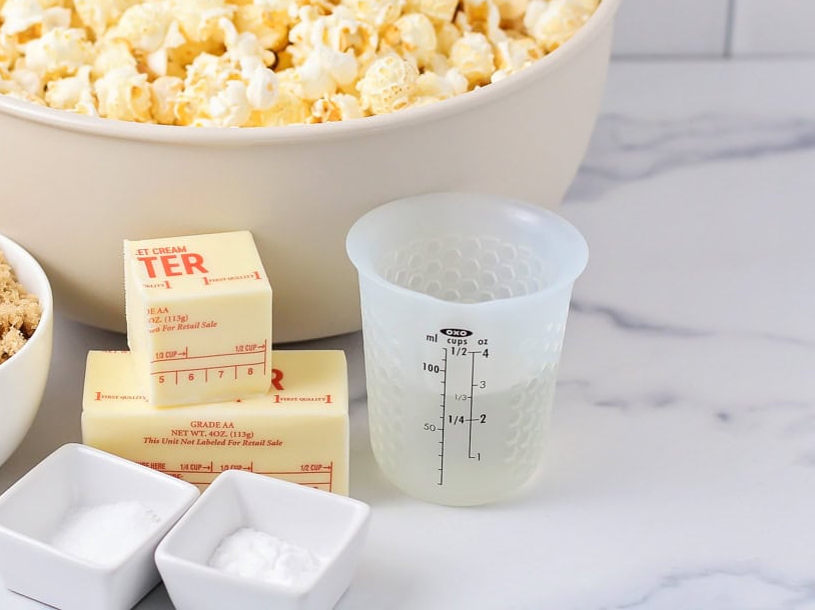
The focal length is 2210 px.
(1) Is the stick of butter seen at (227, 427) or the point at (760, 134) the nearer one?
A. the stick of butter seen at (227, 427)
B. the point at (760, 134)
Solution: A
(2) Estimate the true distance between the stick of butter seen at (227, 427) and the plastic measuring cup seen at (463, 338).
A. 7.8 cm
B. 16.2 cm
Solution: A
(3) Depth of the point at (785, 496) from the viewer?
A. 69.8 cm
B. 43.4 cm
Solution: A
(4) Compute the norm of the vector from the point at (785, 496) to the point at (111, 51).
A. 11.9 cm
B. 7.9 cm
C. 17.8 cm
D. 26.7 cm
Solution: D
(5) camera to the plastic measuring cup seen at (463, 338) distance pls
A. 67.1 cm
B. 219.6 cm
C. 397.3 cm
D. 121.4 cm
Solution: A
